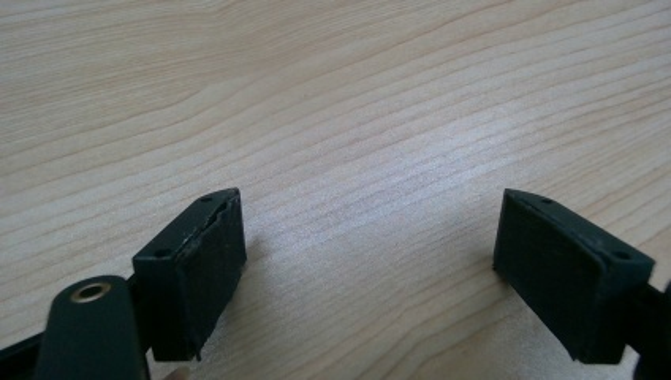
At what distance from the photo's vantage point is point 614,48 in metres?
0.15

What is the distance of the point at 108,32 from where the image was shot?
0.511 feet

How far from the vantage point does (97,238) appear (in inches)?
4.25

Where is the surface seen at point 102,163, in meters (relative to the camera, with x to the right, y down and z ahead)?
(-0.083, -0.009, 0.121)

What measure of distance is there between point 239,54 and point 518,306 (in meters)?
0.14

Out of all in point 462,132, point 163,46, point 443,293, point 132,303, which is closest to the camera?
point 132,303

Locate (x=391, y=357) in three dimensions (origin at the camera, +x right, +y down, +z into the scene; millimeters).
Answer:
(15, 45, 92)

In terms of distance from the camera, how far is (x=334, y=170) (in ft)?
0.39

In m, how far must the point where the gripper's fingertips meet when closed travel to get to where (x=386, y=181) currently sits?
0.01

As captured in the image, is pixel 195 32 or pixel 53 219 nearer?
pixel 53 219

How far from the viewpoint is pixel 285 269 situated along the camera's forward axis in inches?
4.07

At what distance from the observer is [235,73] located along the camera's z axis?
0.468 ft

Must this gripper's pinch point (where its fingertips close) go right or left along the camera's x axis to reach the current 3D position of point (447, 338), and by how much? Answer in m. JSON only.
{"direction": "right", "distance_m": 0.021}

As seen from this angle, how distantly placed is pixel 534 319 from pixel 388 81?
9.8 cm

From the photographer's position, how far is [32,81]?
0.14 m

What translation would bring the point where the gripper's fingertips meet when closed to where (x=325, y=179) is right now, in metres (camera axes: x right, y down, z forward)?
(-0.013, -0.011, 0.005)

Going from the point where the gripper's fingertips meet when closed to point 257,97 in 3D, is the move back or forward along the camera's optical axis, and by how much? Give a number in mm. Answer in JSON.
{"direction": "forward", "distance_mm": 23}

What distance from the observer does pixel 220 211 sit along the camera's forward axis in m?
0.08

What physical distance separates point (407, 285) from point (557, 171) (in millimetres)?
69

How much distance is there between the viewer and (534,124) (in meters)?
0.13

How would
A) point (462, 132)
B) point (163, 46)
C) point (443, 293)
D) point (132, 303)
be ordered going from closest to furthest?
point (132, 303) < point (443, 293) < point (462, 132) < point (163, 46)

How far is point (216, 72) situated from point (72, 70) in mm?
61

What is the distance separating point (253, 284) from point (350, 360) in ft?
0.11

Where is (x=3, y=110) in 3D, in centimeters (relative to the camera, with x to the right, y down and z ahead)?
(-13.0, -3.1, 13.3)

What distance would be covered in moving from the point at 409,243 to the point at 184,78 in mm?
111

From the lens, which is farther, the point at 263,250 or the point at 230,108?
the point at 230,108

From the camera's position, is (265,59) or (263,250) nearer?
(263,250)
